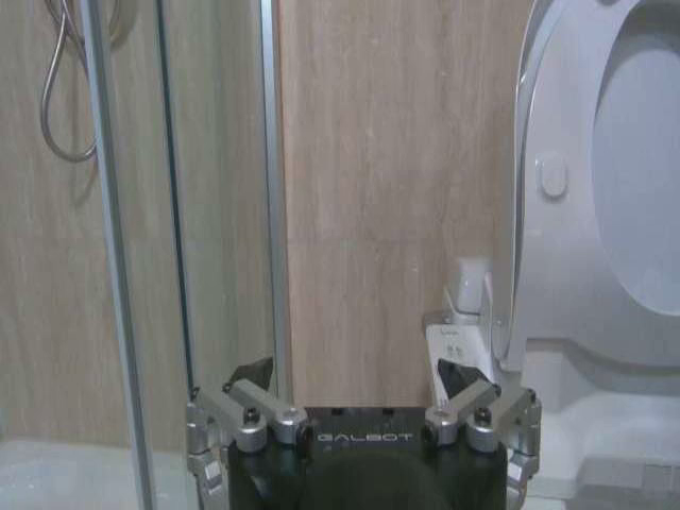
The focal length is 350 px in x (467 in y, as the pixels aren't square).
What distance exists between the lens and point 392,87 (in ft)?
2.52

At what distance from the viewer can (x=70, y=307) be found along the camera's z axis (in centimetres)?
88.9

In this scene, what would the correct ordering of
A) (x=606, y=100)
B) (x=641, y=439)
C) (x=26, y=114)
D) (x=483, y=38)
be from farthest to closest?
1. (x=26, y=114)
2. (x=483, y=38)
3. (x=606, y=100)
4. (x=641, y=439)

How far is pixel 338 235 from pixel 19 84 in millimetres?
807

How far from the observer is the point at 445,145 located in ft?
2.53

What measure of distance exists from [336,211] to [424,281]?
0.783 ft

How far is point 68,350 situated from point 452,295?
96.7cm

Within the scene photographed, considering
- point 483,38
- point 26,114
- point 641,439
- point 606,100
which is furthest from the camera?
point 26,114

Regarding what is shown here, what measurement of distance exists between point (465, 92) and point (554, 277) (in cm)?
44.3

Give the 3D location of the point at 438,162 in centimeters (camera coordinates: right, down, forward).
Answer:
(21.0, -16.2, 77.8)

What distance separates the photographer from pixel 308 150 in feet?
2.64

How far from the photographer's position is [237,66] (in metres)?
0.68

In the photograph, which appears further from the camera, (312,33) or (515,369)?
(312,33)

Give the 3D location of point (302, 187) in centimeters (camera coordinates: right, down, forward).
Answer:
(-9.9, -12.4, 81.6)

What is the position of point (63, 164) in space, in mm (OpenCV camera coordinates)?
(-684, -171, 842)

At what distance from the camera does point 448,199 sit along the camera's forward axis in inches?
30.94

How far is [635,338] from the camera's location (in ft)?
1.34

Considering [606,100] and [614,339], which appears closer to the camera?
[614,339]

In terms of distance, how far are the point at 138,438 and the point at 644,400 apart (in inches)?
24.62

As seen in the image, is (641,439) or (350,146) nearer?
(641,439)

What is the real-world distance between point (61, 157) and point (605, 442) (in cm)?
109.1

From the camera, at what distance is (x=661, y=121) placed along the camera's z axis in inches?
18.59

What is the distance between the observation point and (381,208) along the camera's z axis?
0.80 metres
